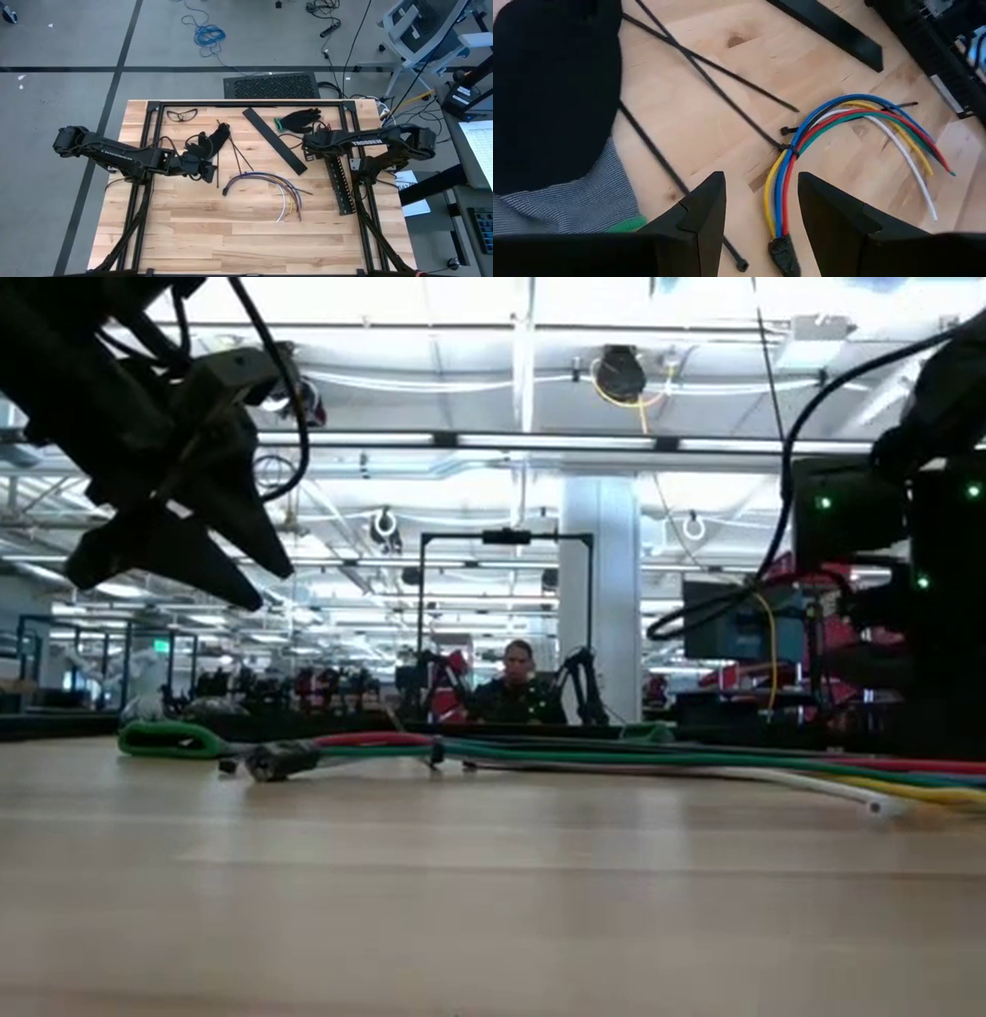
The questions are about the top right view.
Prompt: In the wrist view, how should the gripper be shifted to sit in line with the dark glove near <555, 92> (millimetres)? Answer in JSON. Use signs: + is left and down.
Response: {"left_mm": 133, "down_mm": -31}

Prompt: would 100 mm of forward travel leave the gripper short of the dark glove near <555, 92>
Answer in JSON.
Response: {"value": false}

